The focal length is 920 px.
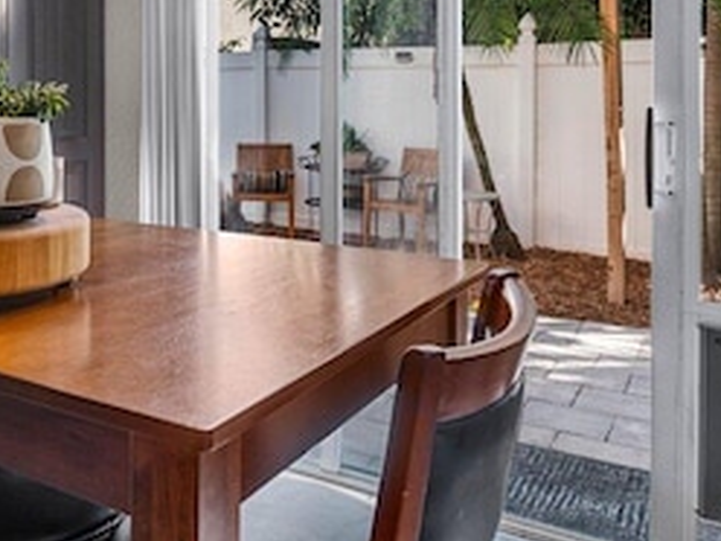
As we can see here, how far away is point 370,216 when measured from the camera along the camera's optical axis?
119 inches

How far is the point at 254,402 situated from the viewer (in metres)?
0.78

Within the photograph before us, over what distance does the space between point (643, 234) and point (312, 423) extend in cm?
430

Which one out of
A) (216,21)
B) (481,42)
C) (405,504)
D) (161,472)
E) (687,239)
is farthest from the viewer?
(481,42)

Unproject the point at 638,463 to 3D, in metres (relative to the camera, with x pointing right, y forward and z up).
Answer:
(0.87, 3.42, -0.61)

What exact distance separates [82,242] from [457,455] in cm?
49

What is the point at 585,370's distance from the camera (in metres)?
4.27

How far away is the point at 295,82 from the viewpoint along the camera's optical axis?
10.1 ft

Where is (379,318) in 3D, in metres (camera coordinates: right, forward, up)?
(0.02, 1.10, -0.05)

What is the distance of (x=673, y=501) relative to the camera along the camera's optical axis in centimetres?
269

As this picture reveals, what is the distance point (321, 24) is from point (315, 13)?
0.06m

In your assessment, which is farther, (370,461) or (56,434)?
(370,461)

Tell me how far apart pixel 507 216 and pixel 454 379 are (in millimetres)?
4766

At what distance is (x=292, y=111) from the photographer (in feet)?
10.2

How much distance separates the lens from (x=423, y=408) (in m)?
0.88

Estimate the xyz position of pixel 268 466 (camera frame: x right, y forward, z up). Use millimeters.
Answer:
(-91, 897, -182)

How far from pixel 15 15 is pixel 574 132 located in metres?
3.47

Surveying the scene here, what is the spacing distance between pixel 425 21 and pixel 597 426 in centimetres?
171

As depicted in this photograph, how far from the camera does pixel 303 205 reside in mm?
3179

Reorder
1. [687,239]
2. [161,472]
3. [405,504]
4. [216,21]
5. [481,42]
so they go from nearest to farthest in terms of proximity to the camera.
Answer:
[161,472] → [405,504] → [687,239] → [216,21] → [481,42]

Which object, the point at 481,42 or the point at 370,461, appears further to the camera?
the point at 481,42

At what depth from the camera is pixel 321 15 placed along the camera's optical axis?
115 inches

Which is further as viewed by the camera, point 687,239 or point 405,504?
point 687,239
